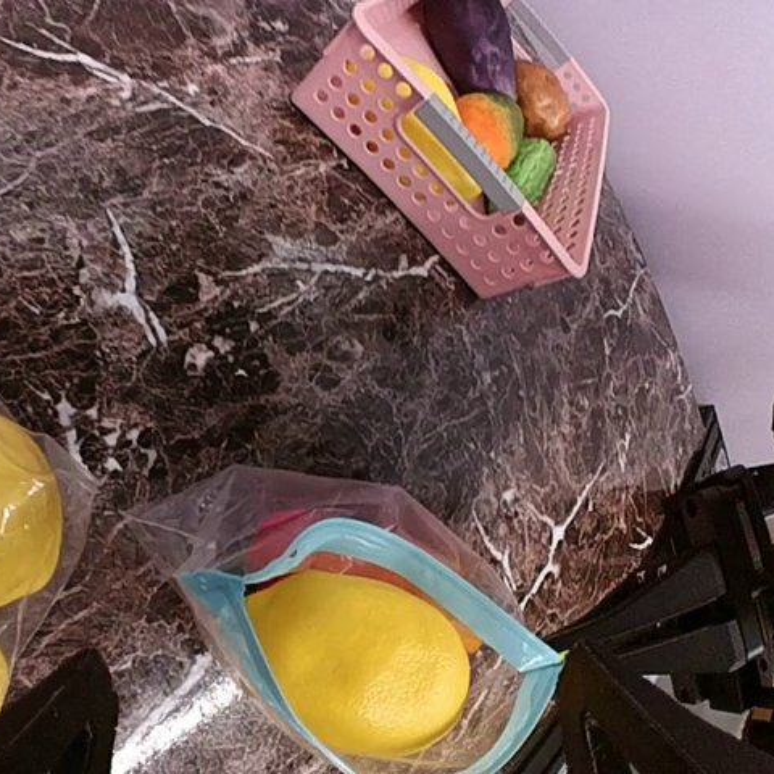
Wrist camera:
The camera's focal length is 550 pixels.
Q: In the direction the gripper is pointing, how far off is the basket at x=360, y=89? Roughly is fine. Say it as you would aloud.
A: Ten inches
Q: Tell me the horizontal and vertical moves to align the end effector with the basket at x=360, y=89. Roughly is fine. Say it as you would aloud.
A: One inch right, five inches up
